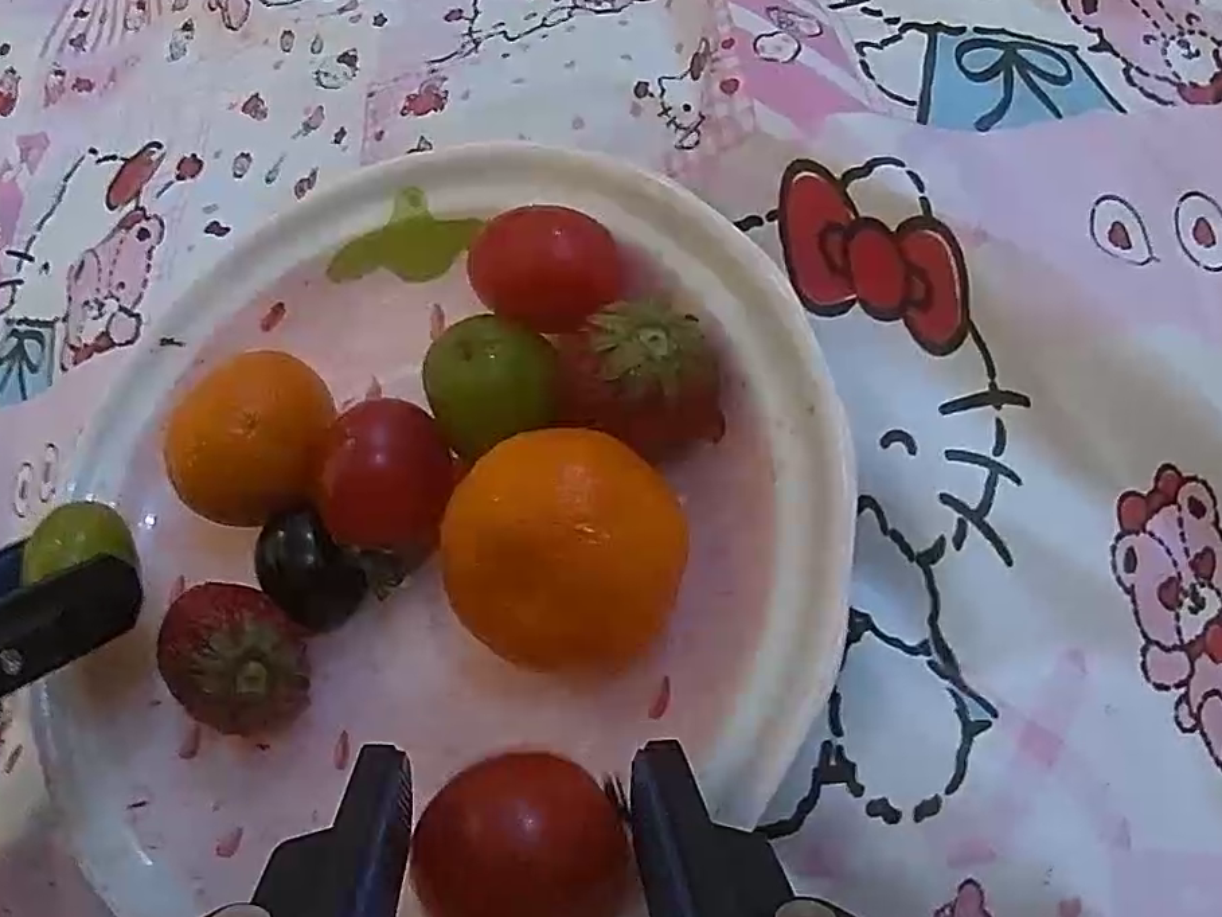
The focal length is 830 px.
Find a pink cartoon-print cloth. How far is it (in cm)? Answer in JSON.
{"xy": [1195, 681], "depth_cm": 10.5}
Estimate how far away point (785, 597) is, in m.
0.130
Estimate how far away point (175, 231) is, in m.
0.243
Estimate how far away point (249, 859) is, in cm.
16.9
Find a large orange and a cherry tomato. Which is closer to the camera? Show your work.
Large orange: at (561, 541), depth ≈ 13.2 cm
Cherry tomato: at (546, 268), depth ≈ 16.1 cm
Comparison: 13.2 < 16.1
Closer to the camera: large orange
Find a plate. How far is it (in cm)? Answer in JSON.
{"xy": [180, 814], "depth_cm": 17.8}
